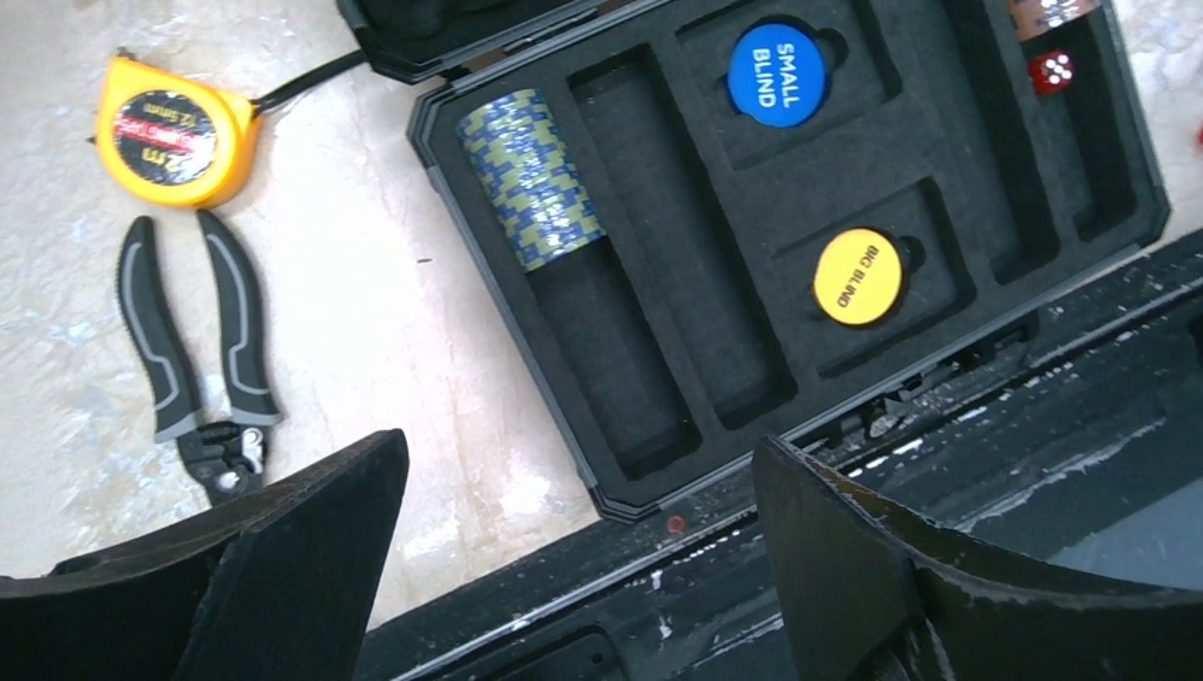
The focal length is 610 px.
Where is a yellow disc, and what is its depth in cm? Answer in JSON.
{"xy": [858, 277], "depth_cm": 30.9}
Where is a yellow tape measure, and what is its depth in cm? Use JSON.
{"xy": [178, 128], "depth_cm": 26.4}
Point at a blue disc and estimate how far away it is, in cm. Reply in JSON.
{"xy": [779, 71], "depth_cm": 29.0}
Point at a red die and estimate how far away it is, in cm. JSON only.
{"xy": [1050, 70], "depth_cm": 30.1}
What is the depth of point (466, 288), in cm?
31.2
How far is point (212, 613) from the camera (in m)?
0.074
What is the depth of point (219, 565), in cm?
7.6
